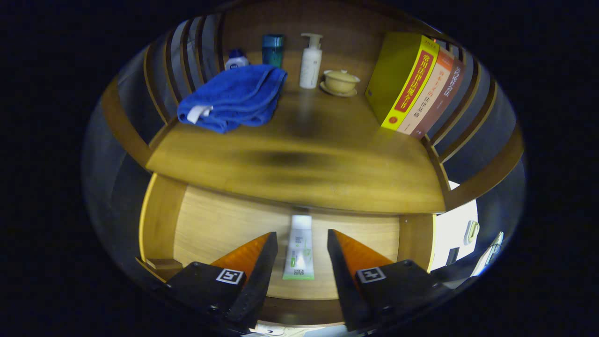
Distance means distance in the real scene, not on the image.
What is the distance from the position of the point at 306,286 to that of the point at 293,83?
0.568 meters

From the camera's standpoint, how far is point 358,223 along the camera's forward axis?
0.285 meters

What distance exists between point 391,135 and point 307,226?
10.76 inches

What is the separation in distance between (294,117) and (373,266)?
292 mm

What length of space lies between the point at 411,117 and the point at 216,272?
399 mm

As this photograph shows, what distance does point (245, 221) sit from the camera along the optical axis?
0.906 ft

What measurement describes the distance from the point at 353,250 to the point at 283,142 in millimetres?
207

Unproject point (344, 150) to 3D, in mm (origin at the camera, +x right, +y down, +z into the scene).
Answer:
(69, -46, 248)

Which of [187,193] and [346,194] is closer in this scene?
[346,194]

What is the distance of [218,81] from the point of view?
23.2 cm

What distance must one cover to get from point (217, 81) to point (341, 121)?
291 mm

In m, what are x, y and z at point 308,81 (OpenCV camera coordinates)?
(0.014, -0.290, 0.343)

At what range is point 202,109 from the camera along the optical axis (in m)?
0.210

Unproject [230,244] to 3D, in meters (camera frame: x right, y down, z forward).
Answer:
(-0.145, 0.160, 0.251)

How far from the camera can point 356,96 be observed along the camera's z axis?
1.177ft

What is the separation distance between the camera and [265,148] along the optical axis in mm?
237

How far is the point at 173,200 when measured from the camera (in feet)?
0.792

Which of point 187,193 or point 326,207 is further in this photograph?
point 187,193

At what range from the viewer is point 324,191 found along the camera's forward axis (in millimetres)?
207

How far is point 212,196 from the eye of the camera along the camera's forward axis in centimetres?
29.2

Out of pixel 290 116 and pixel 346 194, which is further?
pixel 290 116
